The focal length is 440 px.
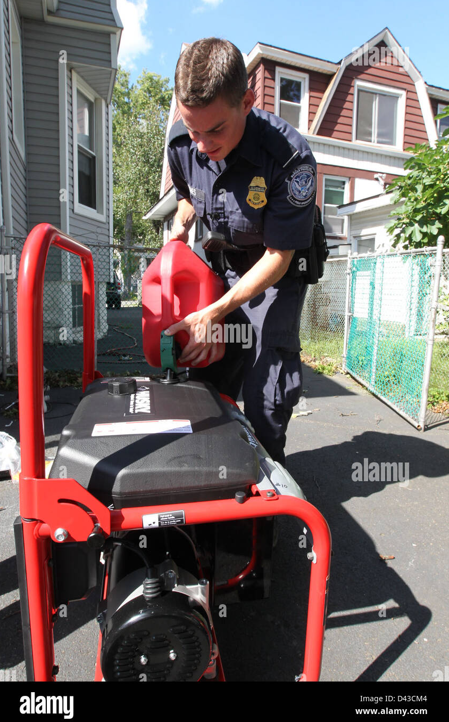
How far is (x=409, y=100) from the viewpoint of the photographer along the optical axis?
13.1 meters

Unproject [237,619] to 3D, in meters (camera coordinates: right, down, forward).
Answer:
(0.05, 1.01, 1.75)

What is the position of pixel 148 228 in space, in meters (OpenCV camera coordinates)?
(-5.55, -9.63, 32.16)

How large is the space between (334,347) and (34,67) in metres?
6.44

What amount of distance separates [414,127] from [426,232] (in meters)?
10.5

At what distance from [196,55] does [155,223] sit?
96.6 ft

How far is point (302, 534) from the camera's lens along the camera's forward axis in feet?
7.55

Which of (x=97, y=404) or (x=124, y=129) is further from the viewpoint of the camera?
(x=124, y=129)

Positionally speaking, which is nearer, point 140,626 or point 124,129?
point 140,626

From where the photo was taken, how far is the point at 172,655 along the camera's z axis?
3.68 ft

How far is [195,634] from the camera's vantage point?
3.66ft

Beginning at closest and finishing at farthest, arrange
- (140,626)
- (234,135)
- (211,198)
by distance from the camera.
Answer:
1. (140,626)
2. (234,135)
3. (211,198)

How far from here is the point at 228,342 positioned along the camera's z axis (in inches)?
81.3

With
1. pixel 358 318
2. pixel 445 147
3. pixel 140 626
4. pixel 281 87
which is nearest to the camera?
pixel 140 626

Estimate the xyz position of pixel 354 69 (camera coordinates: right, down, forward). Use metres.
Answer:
(3.56, -7.98, 12.12)

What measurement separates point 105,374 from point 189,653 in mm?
4684

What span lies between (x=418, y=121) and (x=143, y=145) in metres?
19.2

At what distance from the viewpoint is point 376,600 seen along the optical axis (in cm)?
188

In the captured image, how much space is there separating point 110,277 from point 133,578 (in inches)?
312

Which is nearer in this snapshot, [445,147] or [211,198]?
[211,198]

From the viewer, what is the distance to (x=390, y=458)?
332cm

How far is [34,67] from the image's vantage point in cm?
683

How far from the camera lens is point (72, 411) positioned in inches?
162
